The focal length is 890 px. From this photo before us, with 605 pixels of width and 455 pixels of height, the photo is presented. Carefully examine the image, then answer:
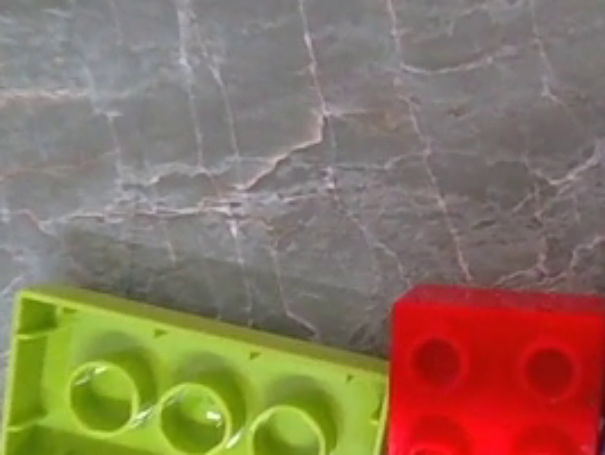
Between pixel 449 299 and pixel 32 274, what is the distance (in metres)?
0.078

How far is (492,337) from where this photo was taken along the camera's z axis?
12.6 cm

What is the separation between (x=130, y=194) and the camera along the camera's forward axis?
0.534 ft

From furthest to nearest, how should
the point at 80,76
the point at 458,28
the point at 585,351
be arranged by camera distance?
the point at 80,76 > the point at 458,28 > the point at 585,351

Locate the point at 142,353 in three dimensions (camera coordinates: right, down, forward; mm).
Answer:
(-26, 22, 157)

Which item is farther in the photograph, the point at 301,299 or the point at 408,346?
the point at 301,299

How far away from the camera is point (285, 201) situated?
154 mm

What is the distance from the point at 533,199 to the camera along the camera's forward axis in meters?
0.141

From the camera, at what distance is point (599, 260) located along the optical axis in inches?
5.46

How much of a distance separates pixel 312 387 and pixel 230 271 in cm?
2.6

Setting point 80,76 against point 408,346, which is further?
point 80,76

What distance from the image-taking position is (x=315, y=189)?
15.2 cm

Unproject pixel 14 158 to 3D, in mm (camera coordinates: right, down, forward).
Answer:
(-49, -12, 169)

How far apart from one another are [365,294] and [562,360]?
0.039 meters

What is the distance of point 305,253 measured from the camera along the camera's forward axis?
0.154 metres

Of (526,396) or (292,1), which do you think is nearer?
(526,396)

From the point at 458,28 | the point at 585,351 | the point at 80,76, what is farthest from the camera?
the point at 80,76

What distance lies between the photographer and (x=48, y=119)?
0.166 meters

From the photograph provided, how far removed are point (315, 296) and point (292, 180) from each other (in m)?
0.020

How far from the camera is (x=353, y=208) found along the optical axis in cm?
15.1

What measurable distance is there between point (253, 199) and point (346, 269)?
0.78 inches

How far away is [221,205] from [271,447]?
42 mm

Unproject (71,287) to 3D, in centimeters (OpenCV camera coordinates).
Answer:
(-3.9, 1.1, 16.2)
